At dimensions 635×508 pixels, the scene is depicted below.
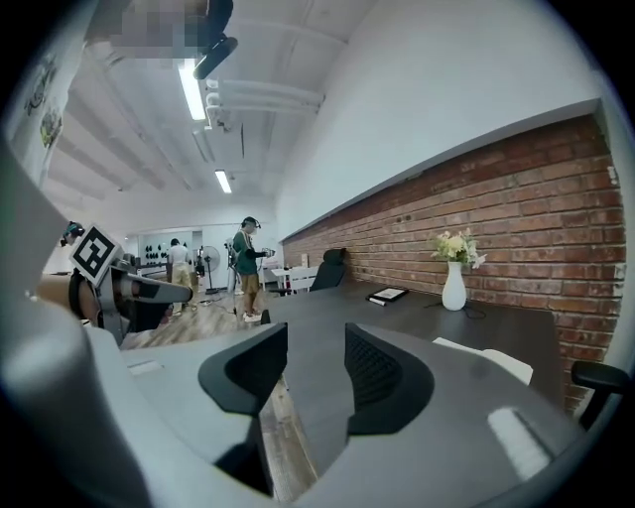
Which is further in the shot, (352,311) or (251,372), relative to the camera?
(352,311)

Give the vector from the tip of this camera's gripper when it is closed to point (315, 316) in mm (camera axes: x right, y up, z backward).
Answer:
(2, -245, -548)

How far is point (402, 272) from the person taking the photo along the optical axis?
2.911ft

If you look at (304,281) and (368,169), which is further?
(304,281)

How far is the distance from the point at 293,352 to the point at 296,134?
9.990 feet

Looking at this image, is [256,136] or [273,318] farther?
[256,136]

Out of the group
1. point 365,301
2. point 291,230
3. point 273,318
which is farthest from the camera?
point 291,230

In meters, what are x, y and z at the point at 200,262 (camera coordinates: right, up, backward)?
(-3.235, -0.322, -3.606)

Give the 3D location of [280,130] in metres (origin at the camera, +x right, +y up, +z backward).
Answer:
(-0.612, 2.069, -2.128)

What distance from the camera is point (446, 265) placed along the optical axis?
61.5 centimetres

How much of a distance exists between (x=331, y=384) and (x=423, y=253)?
2.619 feet

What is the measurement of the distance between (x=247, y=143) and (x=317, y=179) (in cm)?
185.7

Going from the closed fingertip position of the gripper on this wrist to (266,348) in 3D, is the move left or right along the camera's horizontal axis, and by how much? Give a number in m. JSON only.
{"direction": "left", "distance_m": 0.021}

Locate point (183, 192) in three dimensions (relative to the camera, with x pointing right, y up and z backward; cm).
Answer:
(-390.9, 170.9, -338.3)

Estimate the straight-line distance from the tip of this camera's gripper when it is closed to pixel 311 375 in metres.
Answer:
0.31

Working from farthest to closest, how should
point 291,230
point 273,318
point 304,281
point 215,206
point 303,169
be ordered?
point 215,206 > point 291,230 > point 303,169 > point 304,281 > point 273,318

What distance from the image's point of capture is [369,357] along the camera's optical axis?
0.07 m

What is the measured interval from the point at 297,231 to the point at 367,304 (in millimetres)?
2210

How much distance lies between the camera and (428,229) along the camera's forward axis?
707 millimetres

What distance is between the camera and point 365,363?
70 mm

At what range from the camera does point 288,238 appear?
3.80m

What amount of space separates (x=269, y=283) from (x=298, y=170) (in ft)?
10.50

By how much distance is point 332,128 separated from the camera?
123.6 centimetres

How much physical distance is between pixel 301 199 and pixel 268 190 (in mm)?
2773

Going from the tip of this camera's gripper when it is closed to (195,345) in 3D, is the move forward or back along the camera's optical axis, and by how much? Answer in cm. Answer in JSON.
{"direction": "back", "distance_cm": 5.3}

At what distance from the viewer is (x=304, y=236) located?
8.868 ft

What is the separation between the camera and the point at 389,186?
92.3 centimetres
